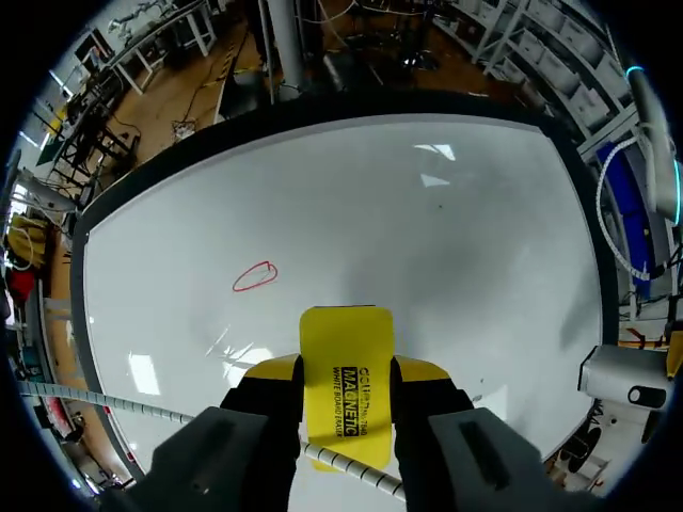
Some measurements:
| the point at (253, 223) camera range (cm) | 20 |
| farther object (the point at (387, 212) | the point at (264, 369)) | point at (387, 212) |
| the point at (268, 322) distance from viewpoint (cm) | 19 |
| the point at (414, 265) depth value (cm) | 20 |
| range to the point at (478, 303) (cm) | 19 |
| d(the point at (253, 223), the point at (535, 190)) (cm) | 35 |
| the point at (535, 190) depth value (cm) | 22 |
